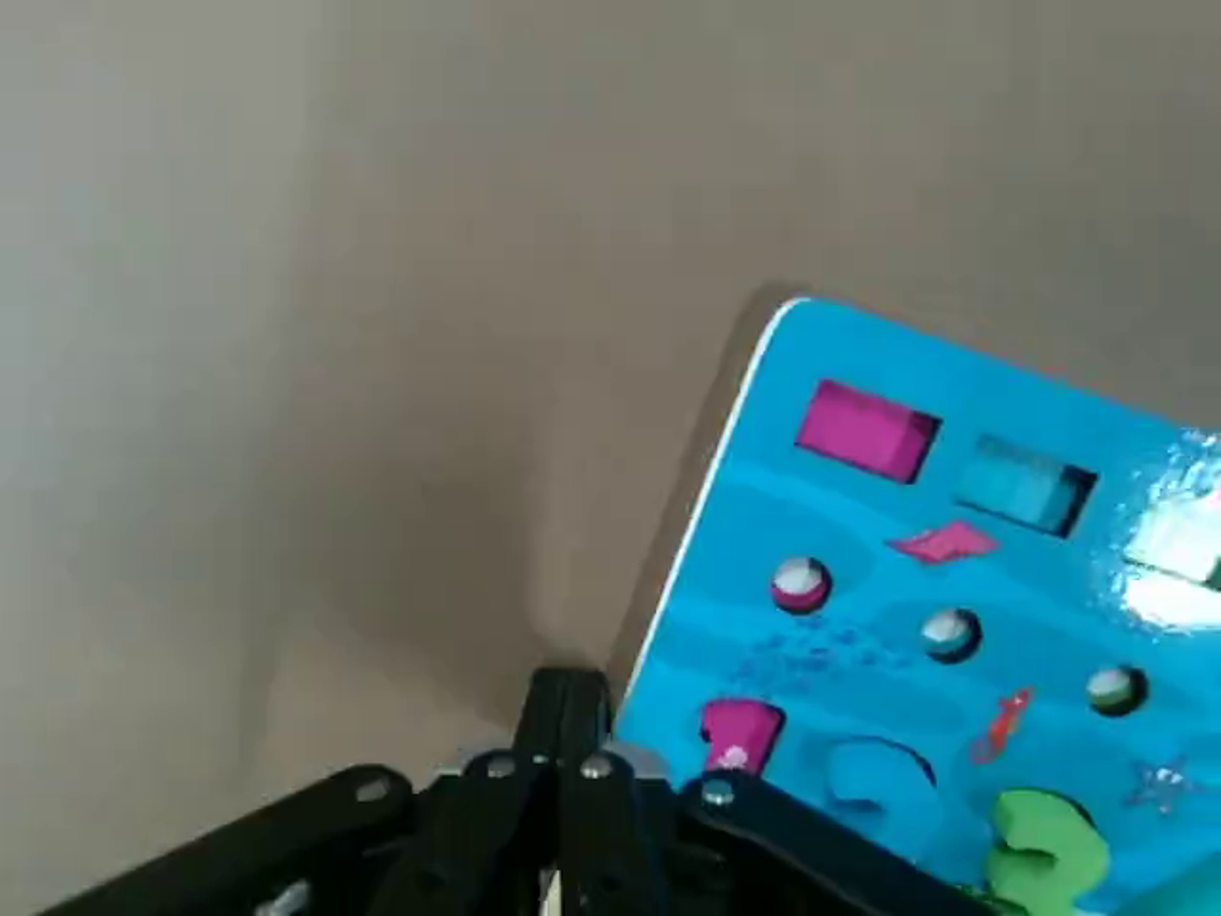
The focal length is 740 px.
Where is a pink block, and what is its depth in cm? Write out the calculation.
Location: (874, 434)
Endpoints: (809, 410), (926, 452)
Apparent size = sqrt((926 - 809)^2 + (452 - 410)^2) = 124 px
Real size ≈ 2.5 cm
Depth = focal length * real size / apparent size = 740 * 2.5 / 124 = 14.9 cm
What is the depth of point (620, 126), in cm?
13.8
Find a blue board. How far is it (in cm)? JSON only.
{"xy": [1099, 581], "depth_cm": 15.2}
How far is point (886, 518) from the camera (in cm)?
14.9
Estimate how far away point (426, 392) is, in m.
0.150
